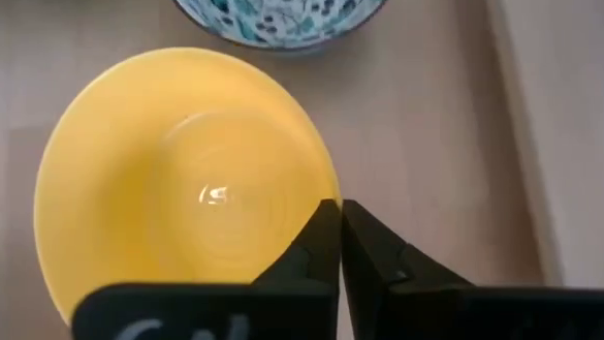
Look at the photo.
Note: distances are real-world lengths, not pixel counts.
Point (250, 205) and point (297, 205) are 1.9 centimeters apart.
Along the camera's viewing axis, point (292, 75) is 18.7 centimeters out.
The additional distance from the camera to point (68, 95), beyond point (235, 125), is 5.0 centimeters.
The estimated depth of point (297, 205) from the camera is 13.4 centimeters.
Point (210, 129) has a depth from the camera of 13.6 centimeters.
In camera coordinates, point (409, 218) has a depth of 17.4 centimeters.
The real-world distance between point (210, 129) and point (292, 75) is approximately 7.0 centimeters.
